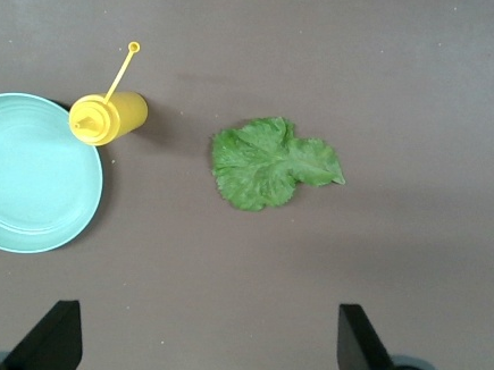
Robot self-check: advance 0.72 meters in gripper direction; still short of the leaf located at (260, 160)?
No.
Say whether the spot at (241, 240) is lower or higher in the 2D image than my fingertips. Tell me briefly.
In the 2D image, the spot at (241, 240) appears higher than the fingertips.
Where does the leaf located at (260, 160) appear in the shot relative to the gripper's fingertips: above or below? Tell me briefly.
In the shot, the leaf located at (260, 160) is above the gripper's fingertips.
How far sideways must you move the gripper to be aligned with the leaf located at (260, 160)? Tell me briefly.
About 0.037 meters right.
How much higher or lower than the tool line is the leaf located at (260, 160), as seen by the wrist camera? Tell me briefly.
Target offset 0.007 meters up.
